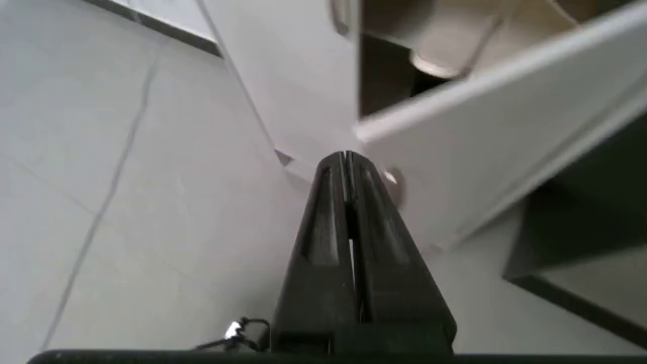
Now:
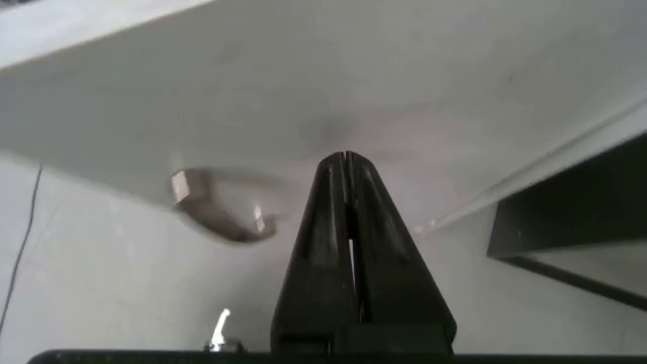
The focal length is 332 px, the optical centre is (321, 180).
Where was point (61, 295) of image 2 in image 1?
[126, 253]
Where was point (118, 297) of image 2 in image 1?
[173, 262]
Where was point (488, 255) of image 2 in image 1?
[503, 277]
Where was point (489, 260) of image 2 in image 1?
[504, 282]
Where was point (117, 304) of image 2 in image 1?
[171, 268]
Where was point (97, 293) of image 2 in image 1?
[156, 256]
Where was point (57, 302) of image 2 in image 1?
[122, 258]
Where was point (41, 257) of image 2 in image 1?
[117, 219]
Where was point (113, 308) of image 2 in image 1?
[167, 271]
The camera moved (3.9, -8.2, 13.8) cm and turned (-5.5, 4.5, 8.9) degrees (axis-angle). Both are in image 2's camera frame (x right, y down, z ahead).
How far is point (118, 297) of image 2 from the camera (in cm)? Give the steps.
Same point in image 1: (173, 262)
Lens distortion: small
Without the rotation = (173, 262) rotated by (5.5, -4.5, -8.9) degrees = (157, 255)
Shift in y = 255 − 297 = -42 px
Pixels from centre = 255 − 180 = 75 px
Depth = (focal length × move down − pixels from centre × move ahead) / shift = (332 × (-8.2) − 75 × 13.8) / (-42) = (-2722.4 − 1035) / (-42) = -3757.4 / (-42) = 89.5 cm
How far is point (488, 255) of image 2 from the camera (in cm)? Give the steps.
Same point in image 1: (503, 277)
Lens distortion: small
Without the rotation = (503, 277) rotated by (5.5, -4.5, -8.9) degrees = (477, 215)
Shift in y = 215 − 255 = -40 px
Pixels from centre = 215 − 180 = 35 px
Depth = (focal length × move down − pixels from centre × move ahead) / shift = (332 × (-8.2) − 35 × 13.8) / (-40) = (-2722.4 − 483) / (-40) = -3205.4 / (-40) = 80.1 cm
